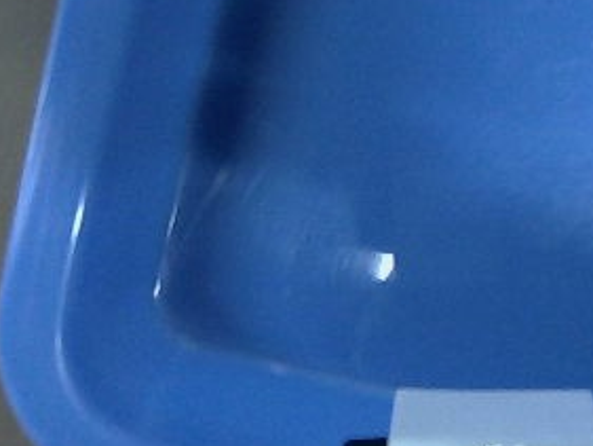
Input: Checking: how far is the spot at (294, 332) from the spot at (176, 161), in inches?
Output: About 1.9in
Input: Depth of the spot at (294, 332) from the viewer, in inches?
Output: About 9.4in
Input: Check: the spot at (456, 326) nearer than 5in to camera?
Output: Nope
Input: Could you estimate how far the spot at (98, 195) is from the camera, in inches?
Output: About 8.1in
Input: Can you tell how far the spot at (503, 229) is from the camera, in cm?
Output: About 22.6cm
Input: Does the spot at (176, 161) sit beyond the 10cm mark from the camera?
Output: Yep
